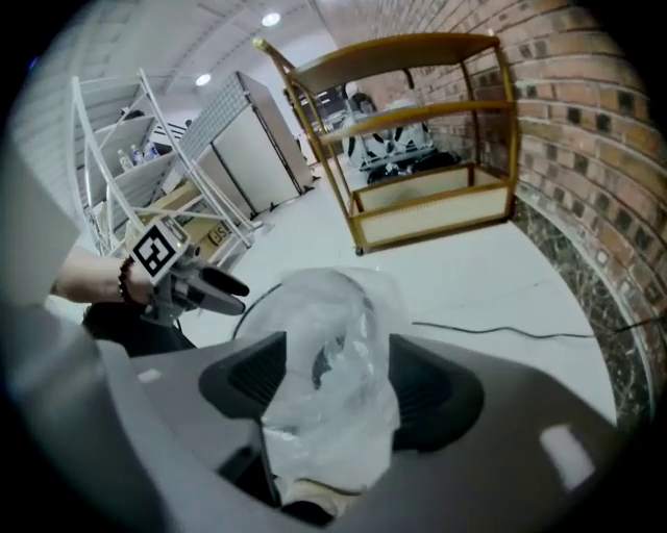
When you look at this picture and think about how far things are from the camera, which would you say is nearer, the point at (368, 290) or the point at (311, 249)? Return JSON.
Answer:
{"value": "point at (368, 290)"}
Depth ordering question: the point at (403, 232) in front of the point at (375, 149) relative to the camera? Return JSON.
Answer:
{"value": true}
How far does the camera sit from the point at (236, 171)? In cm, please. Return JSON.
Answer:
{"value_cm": 180.5}
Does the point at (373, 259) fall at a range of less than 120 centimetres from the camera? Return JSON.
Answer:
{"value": true}
